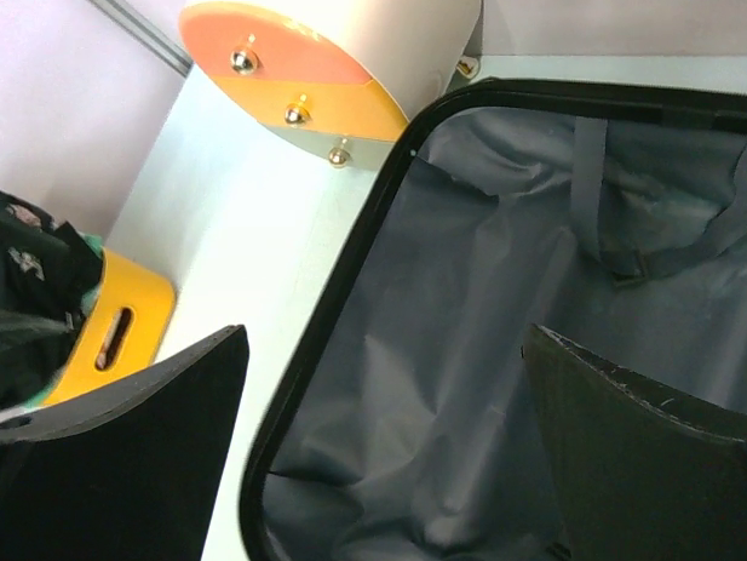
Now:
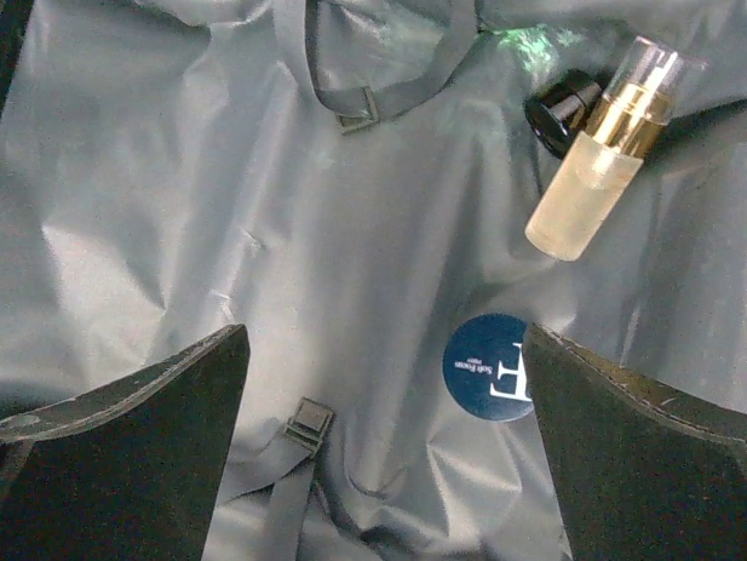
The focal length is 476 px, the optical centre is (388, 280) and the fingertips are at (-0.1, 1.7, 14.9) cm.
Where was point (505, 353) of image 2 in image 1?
out of view
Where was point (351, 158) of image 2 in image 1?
[621, 308]
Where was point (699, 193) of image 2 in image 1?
out of view
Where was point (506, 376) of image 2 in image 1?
out of view
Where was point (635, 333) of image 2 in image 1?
out of view
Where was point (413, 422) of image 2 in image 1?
out of view
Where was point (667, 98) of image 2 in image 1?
out of view
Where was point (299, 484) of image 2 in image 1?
out of view
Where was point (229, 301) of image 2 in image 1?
[505, 417]
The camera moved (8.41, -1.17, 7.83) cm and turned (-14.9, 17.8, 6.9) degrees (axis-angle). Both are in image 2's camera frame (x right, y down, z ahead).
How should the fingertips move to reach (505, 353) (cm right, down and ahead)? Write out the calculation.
Match in image 1: out of view, so can't triangulate
Estimated depth ≈ 27.7 cm
Right of the camera = (x - centre x) * depth / focal length = (505 - 388) * 27.7 / 476 = 6.8 cm
Down from the camera = (y - centre y) * depth / focal length = (353 - 280) * 27.7 / 476 = 4.2 cm
Offset = (right, down, depth) - fingertips = (6.8, 4.2, 27.7) - (-0.1, 1.7, 14.9) = (6.9, 2.5, 12.8) cm
Between the fingers? no
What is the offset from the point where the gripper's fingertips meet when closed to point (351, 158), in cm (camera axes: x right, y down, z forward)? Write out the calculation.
Match in image 1: (621, 308)
Lens distortion: small
With the camera's turn undone = (621, 308) rotated by (14.9, -17.8, -6.9) degrees = (455, 167)
Parallax in x = 455 - 351 = 104 px
Pixels from centre = 455 - 388 = 67 px
Depth = (focal length * move right - pixels from centre * move ahead) / parallax = (476 * 8.41 - 67 * 7.83) / 104 = (4003.16 - 524.61) / 104 = 3478.55 / 104 = 33.4 cm
Right of the camera = (x - centre x) * depth / focal length = (351 - 388) * 33.4 / 476 = -2.6 cm
Down from the camera = (y - centre y) * depth / focal length = (158 - 280) * 33.4 / 476 = -8.6 cm
Offset = (right, down, depth) - fingertips = (-2.6, -8.6, 33.4) - (-0.1, 1.7, 14.9) = (-2.5, -10.3, 18.5) cm
Between the fingers? no
